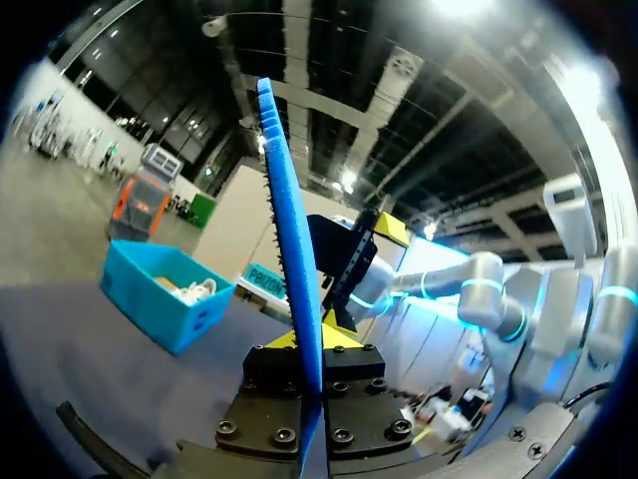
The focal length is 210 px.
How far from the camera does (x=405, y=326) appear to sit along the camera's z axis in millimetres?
2167

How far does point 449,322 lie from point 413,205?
593.1 cm

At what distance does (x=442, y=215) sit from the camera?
6.659m

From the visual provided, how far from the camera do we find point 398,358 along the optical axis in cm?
212.6

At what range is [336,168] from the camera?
7519 mm

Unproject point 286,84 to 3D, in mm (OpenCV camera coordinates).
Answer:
(-854, -4453, 4597)

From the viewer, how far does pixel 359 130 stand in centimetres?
518.6

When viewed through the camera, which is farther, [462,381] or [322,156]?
[322,156]

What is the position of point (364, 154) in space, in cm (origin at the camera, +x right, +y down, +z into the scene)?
(145.0, -277.4, 597.4)

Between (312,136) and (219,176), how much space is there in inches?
151.77

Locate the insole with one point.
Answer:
(291, 240)

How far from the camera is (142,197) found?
2.067 metres

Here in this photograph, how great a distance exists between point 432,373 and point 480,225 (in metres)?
5.780

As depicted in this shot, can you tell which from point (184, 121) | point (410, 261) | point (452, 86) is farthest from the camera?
point (184, 121)

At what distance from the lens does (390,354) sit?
213.3cm

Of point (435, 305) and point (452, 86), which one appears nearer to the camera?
point (435, 305)

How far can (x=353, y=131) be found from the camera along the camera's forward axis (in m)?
5.707

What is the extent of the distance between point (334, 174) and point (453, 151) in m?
4.419
